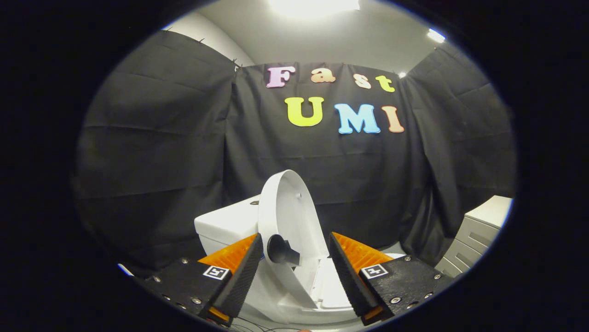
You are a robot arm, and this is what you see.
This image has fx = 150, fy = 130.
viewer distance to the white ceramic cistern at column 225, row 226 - 0.206 m
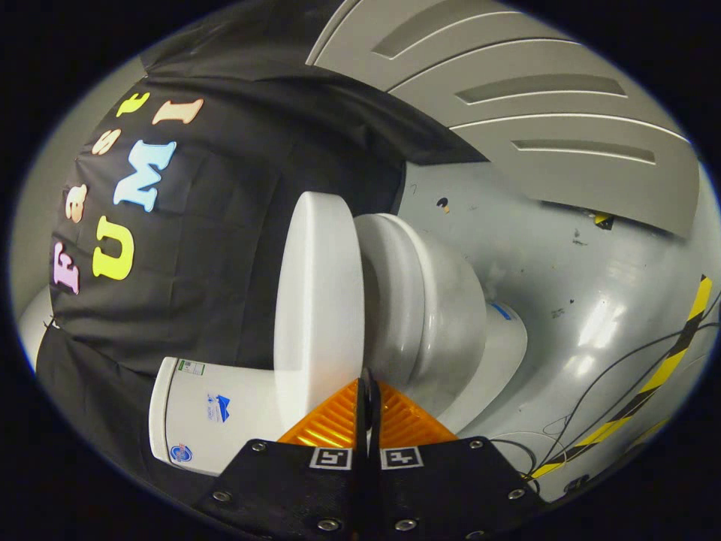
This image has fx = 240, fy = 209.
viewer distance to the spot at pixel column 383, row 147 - 1.028 m
